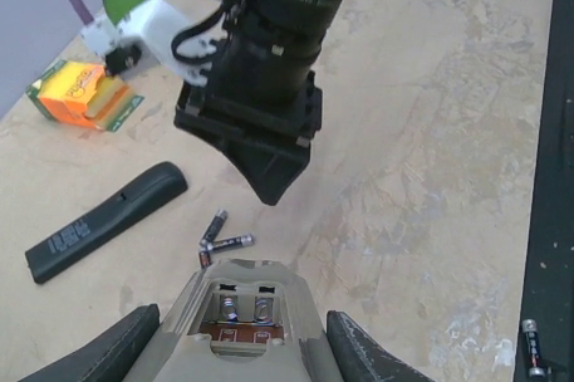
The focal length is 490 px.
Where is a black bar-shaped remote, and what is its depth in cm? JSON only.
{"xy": [162, 182], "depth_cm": 50.6}
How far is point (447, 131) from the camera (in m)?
0.477
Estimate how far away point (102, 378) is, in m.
0.095
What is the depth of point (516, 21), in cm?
54.9
